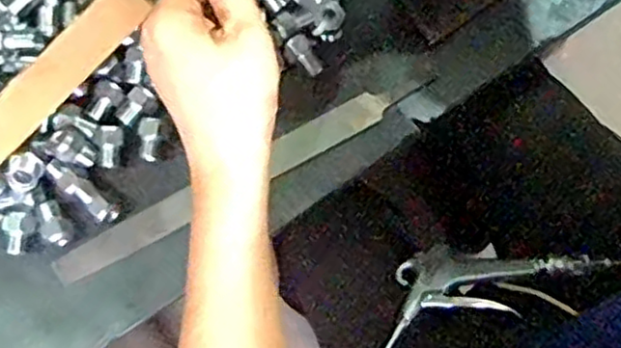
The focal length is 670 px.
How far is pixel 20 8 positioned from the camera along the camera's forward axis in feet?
1.42

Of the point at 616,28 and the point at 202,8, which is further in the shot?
the point at 616,28

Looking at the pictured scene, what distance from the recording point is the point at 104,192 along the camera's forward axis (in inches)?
18.56

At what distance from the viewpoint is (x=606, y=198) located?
57.0 cm

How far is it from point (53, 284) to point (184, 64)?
23.5cm

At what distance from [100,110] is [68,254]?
0.10 m

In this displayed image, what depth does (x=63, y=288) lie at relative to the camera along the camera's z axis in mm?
474

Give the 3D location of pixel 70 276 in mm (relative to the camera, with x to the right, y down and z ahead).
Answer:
(-166, 71, 473)

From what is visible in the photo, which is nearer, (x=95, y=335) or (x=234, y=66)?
(x=234, y=66)

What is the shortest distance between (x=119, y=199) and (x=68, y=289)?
7.2 cm

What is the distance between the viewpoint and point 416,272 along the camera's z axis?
606 mm

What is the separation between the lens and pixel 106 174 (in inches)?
18.62

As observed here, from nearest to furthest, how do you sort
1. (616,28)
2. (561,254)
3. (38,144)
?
(38,144), (561,254), (616,28)

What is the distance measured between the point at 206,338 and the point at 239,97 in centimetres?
11.6

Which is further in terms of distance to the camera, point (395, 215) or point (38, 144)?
point (395, 215)

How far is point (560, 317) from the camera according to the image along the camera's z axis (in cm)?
55.4

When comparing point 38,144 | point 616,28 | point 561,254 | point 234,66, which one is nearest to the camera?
point 234,66

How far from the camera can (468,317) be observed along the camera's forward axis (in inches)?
22.59

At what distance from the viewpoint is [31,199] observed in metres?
0.47

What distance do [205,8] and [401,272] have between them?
35.1 cm

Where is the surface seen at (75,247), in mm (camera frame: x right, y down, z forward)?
(-161, 51, 471)

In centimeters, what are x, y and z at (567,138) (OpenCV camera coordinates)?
(23.3, -3.2, 59.6)

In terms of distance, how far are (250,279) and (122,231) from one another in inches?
6.83
